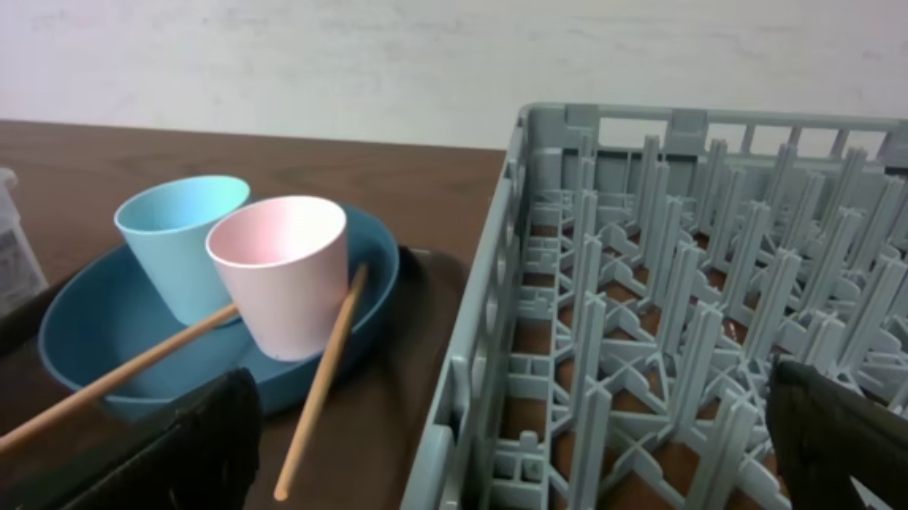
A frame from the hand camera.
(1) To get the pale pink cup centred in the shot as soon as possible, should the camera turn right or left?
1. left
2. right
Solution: 1
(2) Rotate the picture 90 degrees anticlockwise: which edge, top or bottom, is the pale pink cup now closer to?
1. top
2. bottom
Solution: 2
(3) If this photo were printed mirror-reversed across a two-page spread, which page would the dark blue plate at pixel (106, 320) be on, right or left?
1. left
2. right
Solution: 2
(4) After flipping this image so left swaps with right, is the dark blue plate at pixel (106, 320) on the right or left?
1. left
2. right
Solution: 2
